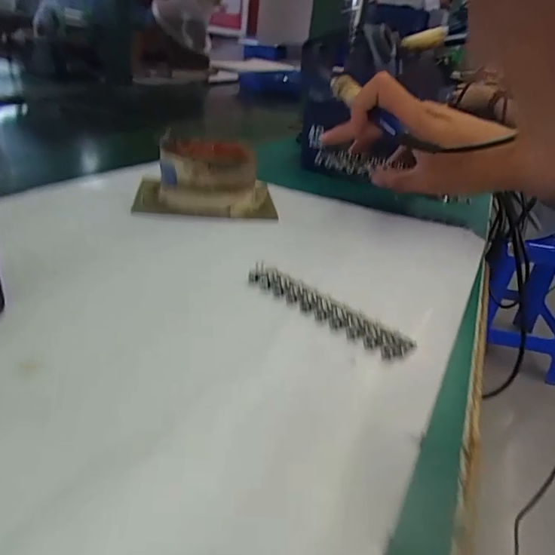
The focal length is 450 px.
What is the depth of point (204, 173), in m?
0.37
